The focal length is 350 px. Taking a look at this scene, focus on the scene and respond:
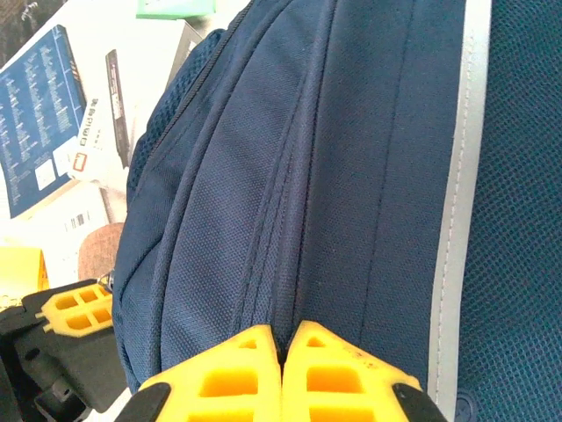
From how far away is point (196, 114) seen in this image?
6.02 inches

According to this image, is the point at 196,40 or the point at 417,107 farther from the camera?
the point at 196,40

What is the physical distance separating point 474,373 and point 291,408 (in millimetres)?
89

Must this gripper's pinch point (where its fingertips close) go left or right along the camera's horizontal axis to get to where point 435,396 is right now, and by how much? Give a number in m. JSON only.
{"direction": "right", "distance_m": 0.049}

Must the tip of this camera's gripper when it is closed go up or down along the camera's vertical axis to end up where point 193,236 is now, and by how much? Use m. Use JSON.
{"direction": "up", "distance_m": 0.027}

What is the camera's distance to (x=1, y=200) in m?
0.40

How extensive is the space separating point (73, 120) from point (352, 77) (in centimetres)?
33.4

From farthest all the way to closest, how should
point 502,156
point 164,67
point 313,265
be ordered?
1. point 164,67
2. point 502,156
3. point 313,265

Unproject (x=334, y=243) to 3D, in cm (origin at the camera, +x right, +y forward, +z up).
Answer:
(1.7, 11.3, -0.9)

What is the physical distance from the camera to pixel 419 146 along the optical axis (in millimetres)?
128

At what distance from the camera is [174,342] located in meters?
0.12

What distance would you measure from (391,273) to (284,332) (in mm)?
47

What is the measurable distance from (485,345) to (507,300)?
0.02 metres

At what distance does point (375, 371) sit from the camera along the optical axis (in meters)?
0.07

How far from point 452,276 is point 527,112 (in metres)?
0.07

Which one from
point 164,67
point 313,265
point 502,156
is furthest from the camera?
point 164,67

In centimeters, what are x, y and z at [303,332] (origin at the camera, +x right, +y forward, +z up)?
(0.5, 8.4, -2.9)

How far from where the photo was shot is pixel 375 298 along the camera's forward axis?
0.374 ft

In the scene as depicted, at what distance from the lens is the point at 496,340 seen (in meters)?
0.12

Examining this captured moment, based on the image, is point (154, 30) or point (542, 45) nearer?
point (542, 45)

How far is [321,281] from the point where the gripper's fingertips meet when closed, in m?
0.02

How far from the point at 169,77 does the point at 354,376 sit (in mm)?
274

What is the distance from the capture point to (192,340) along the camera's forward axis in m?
0.11

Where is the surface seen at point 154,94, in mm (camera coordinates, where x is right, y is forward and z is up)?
(-103, 279, 98)

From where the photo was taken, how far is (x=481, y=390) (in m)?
0.11

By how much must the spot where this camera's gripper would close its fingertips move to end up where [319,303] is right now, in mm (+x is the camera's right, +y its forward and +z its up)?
(11, 14, 8)

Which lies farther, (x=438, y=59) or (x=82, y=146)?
(x=82, y=146)
